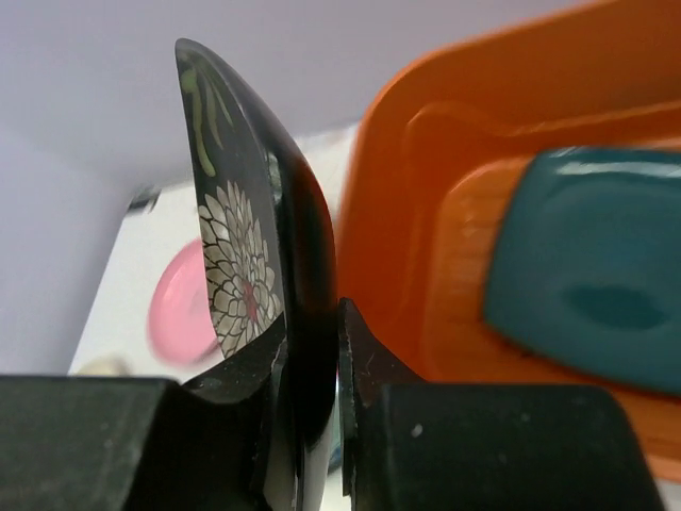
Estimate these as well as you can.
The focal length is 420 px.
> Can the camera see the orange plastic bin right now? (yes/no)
Yes.
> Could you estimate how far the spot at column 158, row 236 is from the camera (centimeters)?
78.9 centimeters.
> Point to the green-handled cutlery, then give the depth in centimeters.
No green-handled cutlery visible.
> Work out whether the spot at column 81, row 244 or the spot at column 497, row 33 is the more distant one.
The spot at column 81, row 244.
